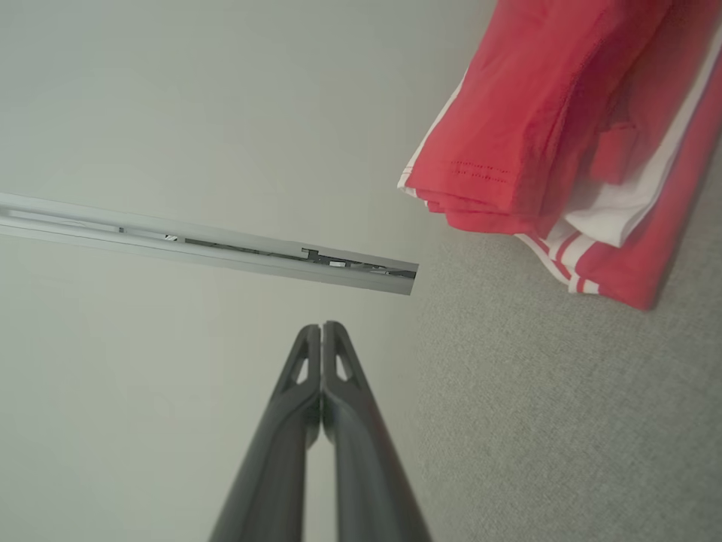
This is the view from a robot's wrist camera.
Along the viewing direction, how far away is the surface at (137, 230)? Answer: around 695 millimetres
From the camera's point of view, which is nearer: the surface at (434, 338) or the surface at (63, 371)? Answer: the surface at (434, 338)
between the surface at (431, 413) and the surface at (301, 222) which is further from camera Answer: the surface at (301, 222)
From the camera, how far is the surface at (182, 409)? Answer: around 789 millimetres
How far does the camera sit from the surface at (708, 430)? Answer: around 142 millimetres
